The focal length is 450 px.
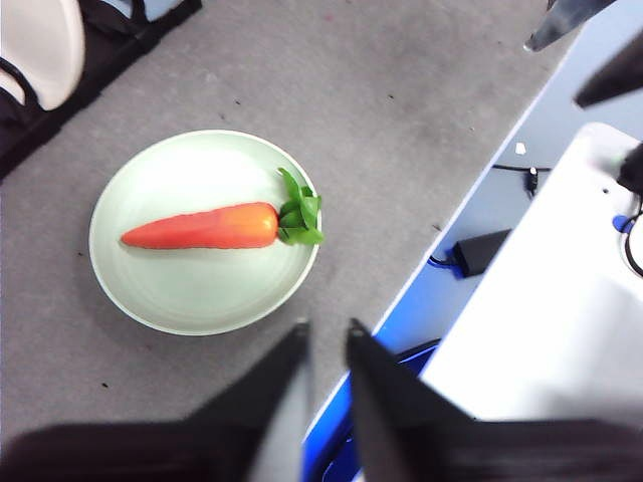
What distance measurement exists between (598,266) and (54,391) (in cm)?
48.3

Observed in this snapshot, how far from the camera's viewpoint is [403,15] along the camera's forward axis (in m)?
0.542

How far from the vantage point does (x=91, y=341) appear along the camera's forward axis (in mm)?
388

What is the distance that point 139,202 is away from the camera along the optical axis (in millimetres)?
423

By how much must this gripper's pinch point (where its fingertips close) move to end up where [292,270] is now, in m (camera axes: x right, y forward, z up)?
(-0.032, 0.272, 0.001)

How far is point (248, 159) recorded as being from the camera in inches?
17.60

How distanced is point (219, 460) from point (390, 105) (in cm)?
47.7

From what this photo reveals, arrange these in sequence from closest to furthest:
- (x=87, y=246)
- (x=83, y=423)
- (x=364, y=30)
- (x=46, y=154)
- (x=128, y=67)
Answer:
(x=83, y=423), (x=87, y=246), (x=46, y=154), (x=128, y=67), (x=364, y=30)

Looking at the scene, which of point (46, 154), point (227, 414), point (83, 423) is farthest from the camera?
point (46, 154)

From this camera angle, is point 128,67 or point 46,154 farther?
point 128,67

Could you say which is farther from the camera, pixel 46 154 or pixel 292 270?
pixel 46 154

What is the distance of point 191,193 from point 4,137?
201mm

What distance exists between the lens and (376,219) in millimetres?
439

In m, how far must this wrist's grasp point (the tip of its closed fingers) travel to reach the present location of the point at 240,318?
0.263

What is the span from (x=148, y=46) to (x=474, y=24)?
1.226 feet

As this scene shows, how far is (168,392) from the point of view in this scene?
0.373 metres

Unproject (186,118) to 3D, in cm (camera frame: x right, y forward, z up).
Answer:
(-14.8, 47.6, 12.8)

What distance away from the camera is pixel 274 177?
0.445 meters

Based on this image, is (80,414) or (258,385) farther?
(80,414)

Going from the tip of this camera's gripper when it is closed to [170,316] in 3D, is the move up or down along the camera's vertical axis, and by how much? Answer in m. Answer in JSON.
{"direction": "down", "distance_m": 0.036}

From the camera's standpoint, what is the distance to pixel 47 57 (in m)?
0.427

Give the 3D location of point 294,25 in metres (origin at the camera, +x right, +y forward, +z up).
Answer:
(-0.039, 0.529, 0.250)

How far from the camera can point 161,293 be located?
0.396m

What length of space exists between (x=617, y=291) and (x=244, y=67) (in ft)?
1.425

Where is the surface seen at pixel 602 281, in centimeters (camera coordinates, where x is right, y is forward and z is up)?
(24.9, 41.7, -3.7)

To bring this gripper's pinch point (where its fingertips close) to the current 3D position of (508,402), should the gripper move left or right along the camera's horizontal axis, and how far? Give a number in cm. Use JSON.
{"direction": "right", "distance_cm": 14.7}

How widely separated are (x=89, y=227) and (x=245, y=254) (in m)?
0.151
